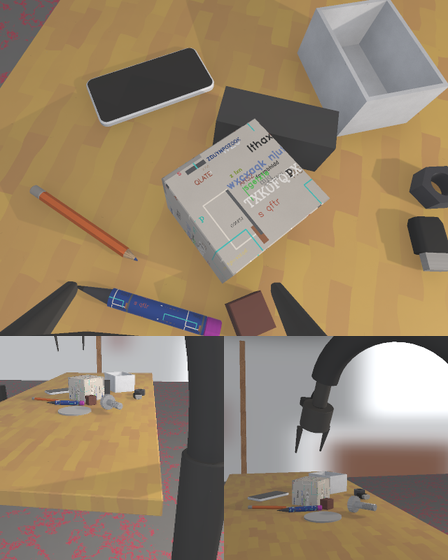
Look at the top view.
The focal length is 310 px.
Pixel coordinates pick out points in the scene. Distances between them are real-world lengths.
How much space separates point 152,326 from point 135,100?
234 millimetres

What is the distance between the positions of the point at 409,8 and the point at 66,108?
48.5cm

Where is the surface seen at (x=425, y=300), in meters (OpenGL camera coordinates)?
(0.183, -0.121, -0.303)

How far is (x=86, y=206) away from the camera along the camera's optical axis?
11.93 inches

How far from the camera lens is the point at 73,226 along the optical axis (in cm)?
29.4

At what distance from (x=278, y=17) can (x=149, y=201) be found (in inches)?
12.19

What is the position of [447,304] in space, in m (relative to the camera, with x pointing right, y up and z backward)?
(0.202, -0.124, -0.303)

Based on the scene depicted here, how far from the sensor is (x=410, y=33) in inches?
13.75

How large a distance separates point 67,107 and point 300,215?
0.282m

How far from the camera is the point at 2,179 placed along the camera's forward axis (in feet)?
0.999

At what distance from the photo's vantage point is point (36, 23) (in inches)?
47.44

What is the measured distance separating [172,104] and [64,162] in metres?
0.135

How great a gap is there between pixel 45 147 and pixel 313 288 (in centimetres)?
30.8

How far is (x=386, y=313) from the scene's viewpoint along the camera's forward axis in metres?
0.294

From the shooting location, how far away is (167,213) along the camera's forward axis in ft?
1.014

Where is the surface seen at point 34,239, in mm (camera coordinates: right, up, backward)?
(-182, -69, -284)

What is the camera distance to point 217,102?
14.57 inches

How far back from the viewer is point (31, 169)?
12.29 inches
